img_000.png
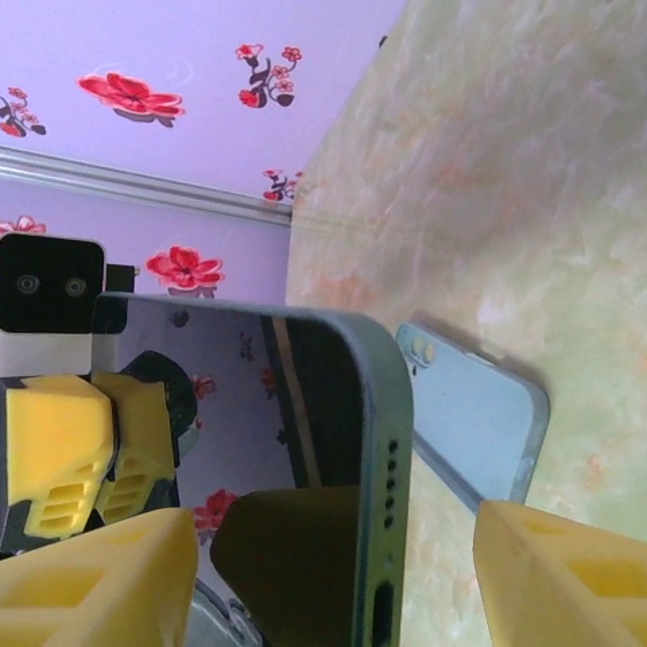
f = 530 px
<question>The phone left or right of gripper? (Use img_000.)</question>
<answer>right</answer>
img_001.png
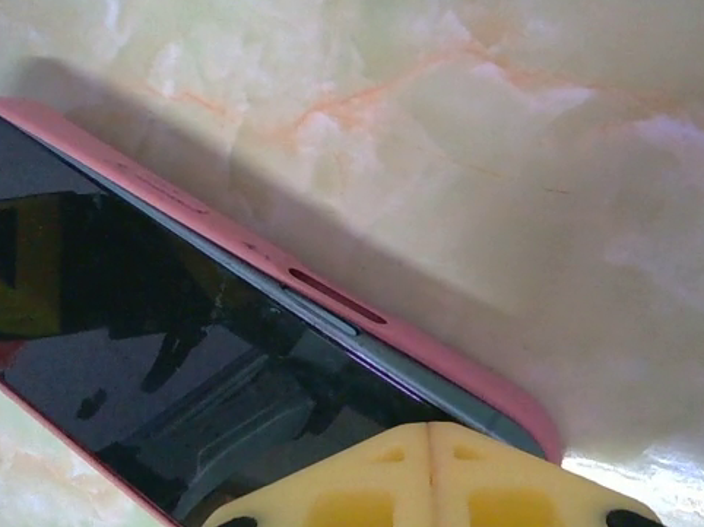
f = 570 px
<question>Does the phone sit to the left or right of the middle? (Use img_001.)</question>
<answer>left</answer>
